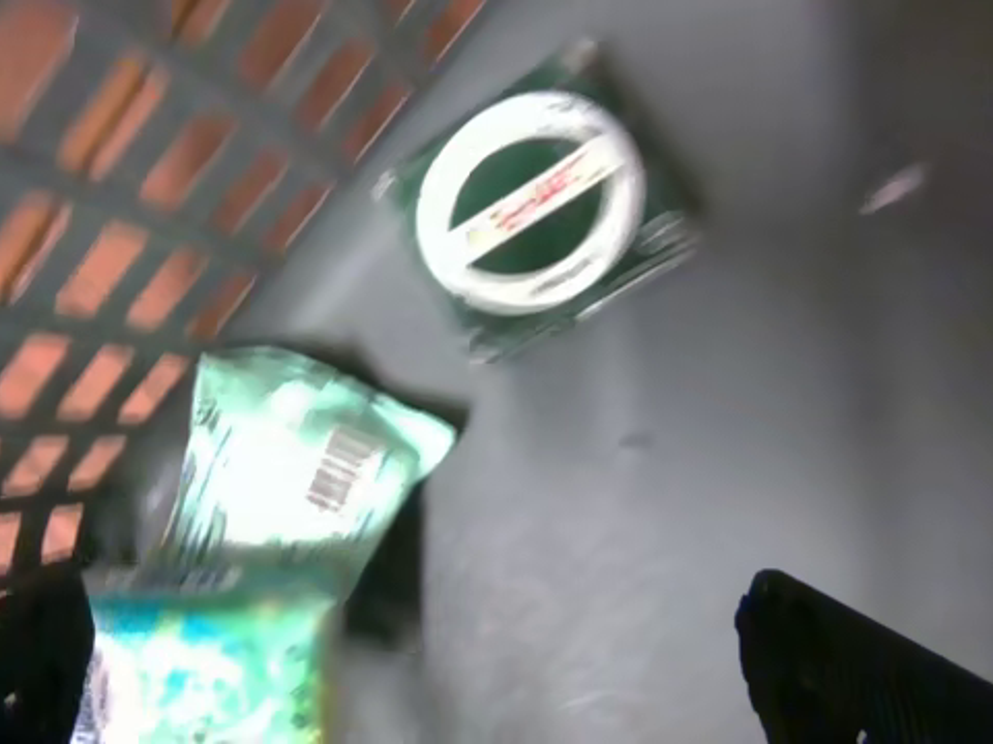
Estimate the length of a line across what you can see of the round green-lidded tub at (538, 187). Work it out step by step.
Real size ~ 6.2 cm
Edge pixels: (483, 106), (599, 304)
Apparent size = sqrt((599 - 483)**2 + (304 - 106)**2) = 229 px
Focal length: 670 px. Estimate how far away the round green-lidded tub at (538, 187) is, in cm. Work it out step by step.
Distance = focal length * real size / apparent size = 670 * 6.2 / 229 = 18.1 cm
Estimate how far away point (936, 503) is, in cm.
16.6
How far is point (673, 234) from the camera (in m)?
0.166
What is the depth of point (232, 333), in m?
0.217
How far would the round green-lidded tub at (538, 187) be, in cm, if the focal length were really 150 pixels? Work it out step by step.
Distance = focal length * real size / apparent size = 150 * 6.2 / 229 = 4.1 cm
